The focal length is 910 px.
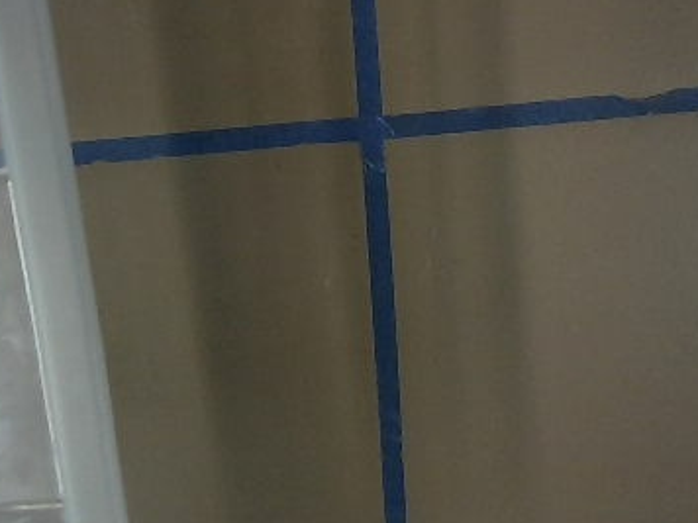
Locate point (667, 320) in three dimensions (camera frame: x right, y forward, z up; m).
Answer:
(0.140, 0.413, -0.026)

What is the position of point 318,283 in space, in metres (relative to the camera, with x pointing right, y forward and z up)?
(-0.013, 0.396, -0.009)

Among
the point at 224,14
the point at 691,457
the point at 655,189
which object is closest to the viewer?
the point at 224,14

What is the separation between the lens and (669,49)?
1.250ft

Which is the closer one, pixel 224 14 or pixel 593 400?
pixel 224 14

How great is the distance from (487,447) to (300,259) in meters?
0.123

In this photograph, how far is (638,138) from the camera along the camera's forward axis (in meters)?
0.390

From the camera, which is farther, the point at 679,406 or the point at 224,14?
the point at 679,406

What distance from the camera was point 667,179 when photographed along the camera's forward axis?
1.297 ft

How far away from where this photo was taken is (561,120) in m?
0.385

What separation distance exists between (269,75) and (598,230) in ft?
0.510

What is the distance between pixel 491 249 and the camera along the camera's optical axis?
39.8cm

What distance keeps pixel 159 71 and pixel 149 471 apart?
0.180 metres

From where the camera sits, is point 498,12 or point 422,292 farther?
point 422,292

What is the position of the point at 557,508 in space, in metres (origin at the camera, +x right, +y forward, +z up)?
(0.096, 0.433, -0.114)

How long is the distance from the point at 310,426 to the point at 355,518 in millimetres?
51

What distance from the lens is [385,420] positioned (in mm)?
415

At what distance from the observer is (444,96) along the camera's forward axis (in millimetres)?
379

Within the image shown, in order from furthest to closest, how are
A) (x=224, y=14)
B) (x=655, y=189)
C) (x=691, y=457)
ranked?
(x=691, y=457) > (x=655, y=189) > (x=224, y=14)

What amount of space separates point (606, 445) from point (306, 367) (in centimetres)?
14.2

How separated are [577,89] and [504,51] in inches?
1.35

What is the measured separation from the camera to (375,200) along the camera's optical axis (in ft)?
1.275

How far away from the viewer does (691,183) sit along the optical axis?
39.7cm
